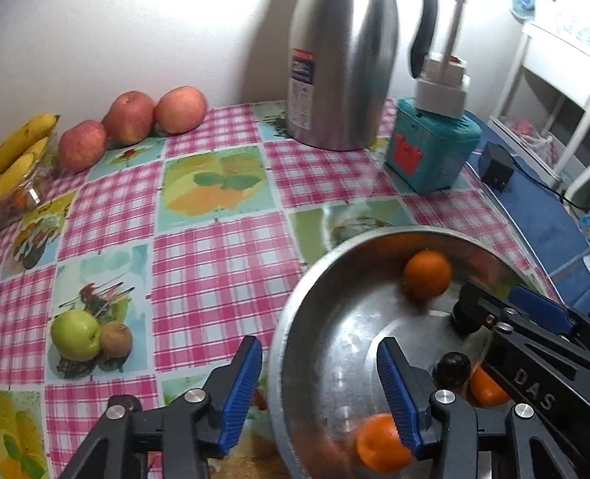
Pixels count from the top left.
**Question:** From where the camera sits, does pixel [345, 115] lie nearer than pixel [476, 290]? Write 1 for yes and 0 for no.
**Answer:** 0

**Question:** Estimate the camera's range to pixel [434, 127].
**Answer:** 22 centimetres.

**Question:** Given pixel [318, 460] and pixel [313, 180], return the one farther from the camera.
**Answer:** Pixel [313, 180].

